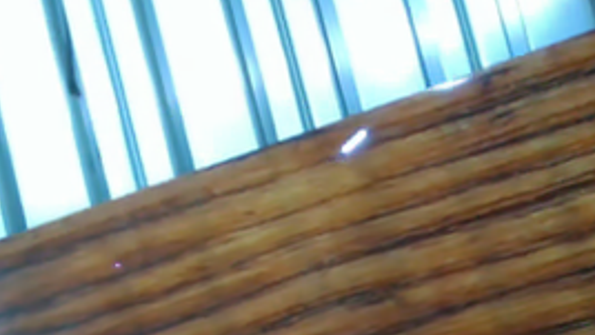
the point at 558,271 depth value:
16 in
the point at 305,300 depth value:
17 in
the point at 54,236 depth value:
18 in
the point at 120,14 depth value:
19 in
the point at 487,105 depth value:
17 in
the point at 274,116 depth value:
18 in
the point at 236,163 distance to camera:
18 in
